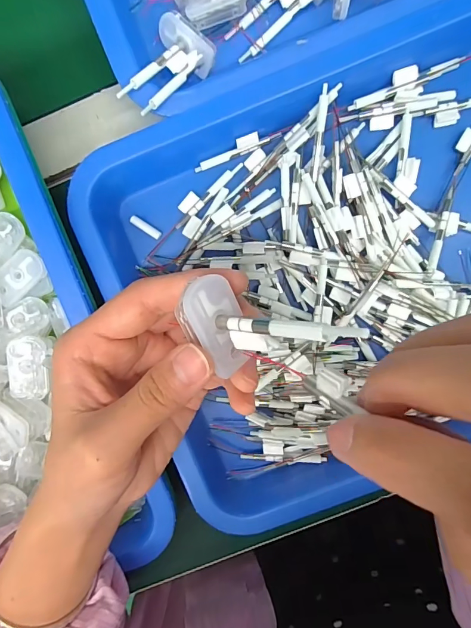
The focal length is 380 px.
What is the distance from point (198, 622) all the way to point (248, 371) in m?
0.21

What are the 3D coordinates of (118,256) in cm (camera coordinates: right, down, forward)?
(-8.0, -4.0, 26.0)

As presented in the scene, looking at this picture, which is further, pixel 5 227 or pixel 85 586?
pixel 5 227

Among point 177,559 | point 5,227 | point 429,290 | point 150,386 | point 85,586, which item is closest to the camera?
point 150,386

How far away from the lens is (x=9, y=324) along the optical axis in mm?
230

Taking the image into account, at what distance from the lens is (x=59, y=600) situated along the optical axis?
0.618ft

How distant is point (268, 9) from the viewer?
24.2 cm

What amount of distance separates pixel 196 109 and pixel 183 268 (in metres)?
0.10

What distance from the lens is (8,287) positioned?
0.756ft

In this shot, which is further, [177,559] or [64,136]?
[177,559]

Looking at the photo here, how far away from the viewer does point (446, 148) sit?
0.26m

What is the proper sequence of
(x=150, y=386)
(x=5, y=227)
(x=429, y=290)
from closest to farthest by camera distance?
1. (x=150, y=386)
2. (x=5, y=227)
3. (x=429, y=290)

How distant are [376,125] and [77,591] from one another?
326mm

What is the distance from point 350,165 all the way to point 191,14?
0.419 feet

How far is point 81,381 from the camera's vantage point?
148mm

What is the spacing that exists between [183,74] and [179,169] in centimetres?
5.3

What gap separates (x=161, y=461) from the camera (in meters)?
0.18

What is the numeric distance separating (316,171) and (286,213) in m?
0.03

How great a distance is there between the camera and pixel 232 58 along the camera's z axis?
24.8cm

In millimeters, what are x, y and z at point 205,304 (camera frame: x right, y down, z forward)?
(-11, -3, 134)

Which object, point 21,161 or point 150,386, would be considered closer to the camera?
point 150,386

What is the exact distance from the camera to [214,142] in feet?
0.83

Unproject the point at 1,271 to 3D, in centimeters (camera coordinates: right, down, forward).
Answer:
(-14.4, -2.6, 23.0)
